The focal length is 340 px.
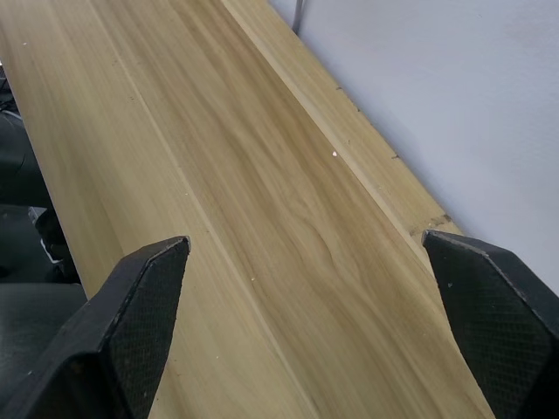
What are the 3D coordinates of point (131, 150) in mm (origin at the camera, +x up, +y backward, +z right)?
(50, -293, -128)

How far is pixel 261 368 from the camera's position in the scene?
0.232 meters

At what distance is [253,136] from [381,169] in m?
0.123

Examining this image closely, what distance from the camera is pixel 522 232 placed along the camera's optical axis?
258 mm

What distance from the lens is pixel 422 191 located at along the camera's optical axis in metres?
0.319

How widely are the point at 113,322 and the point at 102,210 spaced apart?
0.234 metres

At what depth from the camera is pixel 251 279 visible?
25.7cm

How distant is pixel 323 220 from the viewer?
0.287 metres

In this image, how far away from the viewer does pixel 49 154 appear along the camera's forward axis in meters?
0.282

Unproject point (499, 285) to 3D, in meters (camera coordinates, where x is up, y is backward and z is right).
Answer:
(-0.016, -0.071, 0.046)

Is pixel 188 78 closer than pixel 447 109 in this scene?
No

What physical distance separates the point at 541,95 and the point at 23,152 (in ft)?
1.772

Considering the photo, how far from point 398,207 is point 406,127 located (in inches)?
3.05

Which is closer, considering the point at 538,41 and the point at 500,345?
the point at 500,345

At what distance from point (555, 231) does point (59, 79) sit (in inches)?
17.01

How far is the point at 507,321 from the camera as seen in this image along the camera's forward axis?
0.068m

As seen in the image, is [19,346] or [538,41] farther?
[19,346]

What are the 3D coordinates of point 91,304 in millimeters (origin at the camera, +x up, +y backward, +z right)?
(-19, -66, -37)

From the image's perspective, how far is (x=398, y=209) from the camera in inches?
11.96

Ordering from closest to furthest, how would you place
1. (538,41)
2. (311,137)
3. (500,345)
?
(500,345) → (538,41) → (311,137)

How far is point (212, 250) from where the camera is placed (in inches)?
10.37

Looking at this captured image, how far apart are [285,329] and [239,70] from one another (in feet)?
0.842

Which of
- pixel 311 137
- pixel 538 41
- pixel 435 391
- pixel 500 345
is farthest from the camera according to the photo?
pixel 311 137
